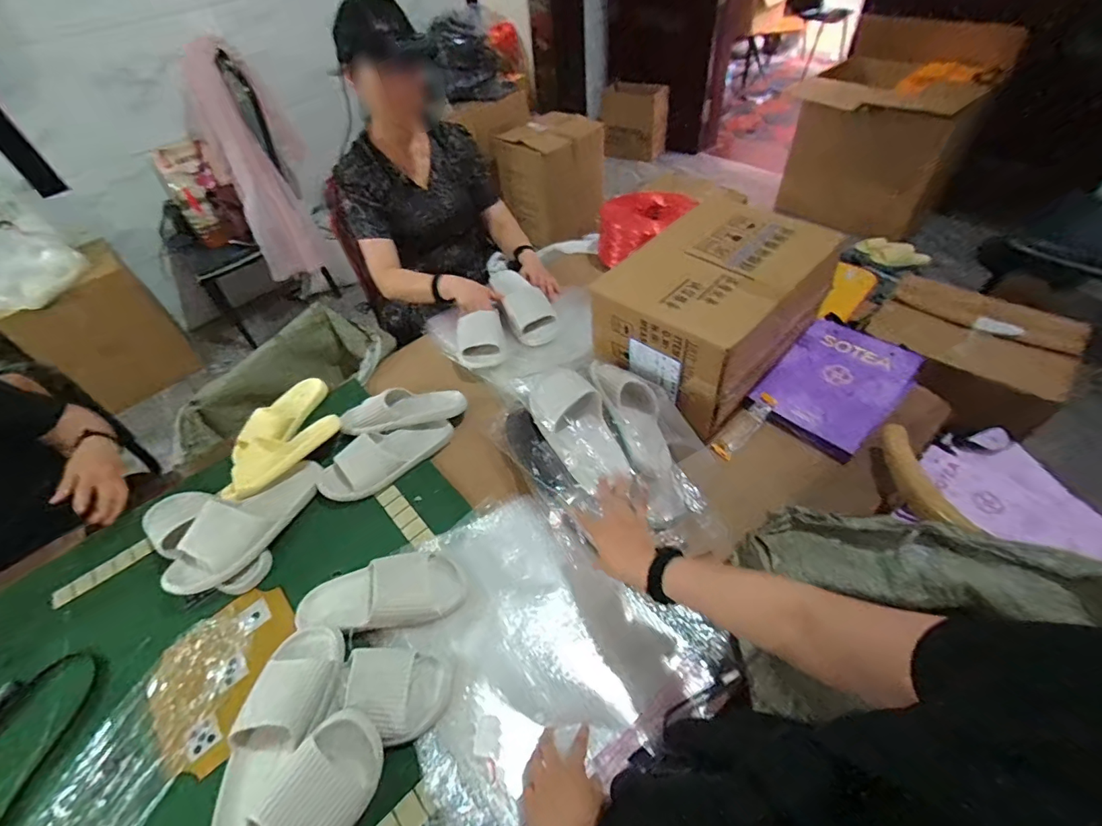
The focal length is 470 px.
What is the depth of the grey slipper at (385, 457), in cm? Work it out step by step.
Edges: (331, 500), (445, 422)
True size parallel to the image plane ~ 26.6 cm
Size in pixels = sqrt((445 - 331)**2 + (500 - 422)**2) = 138 px
Distance from the camera = focal length * true size / size in pixels = 470 * 26.6 / 138 = 90.6 cm
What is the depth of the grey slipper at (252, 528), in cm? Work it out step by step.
Edges: (306, 462), (186, 596)
True size parallel to the image plane ~ 32.0 cm
Size in pixels = sqrt((306 - 186)**2 + (596 - 462)**2) = 180 px
Distance from the camera = focal length * true size / size in pixels = 470 * 32.0 / 180 = 83.6 cm
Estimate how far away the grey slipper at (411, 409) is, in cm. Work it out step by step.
Edges: (340, 419), (464, 396)
True size parallel to the image plane ~ 26.2 cm
Size in pixels = sqrt((464 - 340)**2 + (419 - 396)**2) = 126 px
Distance from the camera = focal length * true size / size in pixels = 470 * 26.2 / 126 = 97.7 cm
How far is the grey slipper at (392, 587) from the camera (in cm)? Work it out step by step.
Edges: (295, 612), (464, 578)
True size parallel to the image plane ~ 26.8 cm
Size in pixels = sqrt((464 - 295)**2 + (612 - 578)**2) = 172 px
Distance from the camera = focal length * true size / size in pixels = 470 * 26.8 / 172 = 73.2 cm
